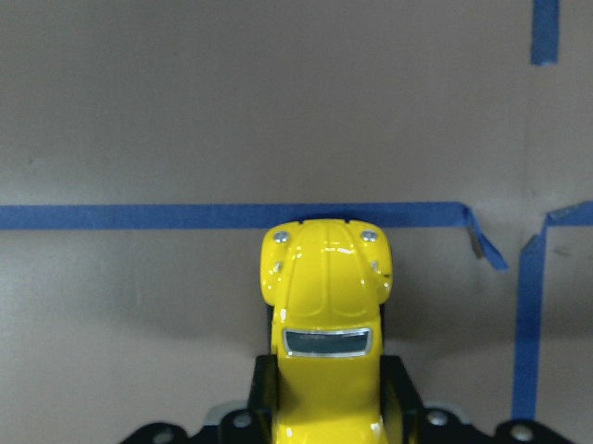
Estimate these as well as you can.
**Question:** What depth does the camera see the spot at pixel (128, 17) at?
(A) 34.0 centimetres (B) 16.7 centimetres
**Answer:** B

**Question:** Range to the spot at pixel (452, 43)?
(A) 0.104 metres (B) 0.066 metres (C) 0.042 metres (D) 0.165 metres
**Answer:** D

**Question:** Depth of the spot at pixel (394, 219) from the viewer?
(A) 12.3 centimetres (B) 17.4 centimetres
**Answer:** B

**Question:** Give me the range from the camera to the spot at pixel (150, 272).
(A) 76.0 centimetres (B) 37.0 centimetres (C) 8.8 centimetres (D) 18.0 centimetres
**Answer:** D

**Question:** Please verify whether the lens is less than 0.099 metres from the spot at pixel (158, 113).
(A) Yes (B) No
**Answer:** B

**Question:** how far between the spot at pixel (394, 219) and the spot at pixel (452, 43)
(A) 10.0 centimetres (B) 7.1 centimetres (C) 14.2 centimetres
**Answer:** B

